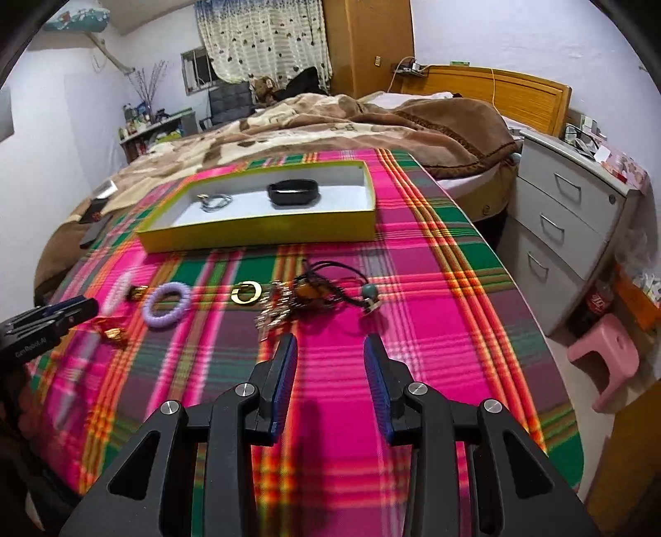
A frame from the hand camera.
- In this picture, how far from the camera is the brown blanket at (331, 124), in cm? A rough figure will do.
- Its depth is about 96 cm.
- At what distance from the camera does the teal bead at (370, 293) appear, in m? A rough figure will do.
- The teal bead at (370, 293) sits about 0.18 m away.
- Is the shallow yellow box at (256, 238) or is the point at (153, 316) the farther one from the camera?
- The more distant is the shallow yellow box at (256, 238).
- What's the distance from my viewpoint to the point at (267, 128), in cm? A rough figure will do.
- Approximately 104 cm.
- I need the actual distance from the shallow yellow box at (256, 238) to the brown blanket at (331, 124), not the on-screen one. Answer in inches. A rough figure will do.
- Estimated: 37 in.
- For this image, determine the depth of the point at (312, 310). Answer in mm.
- Maybe 184 mm.
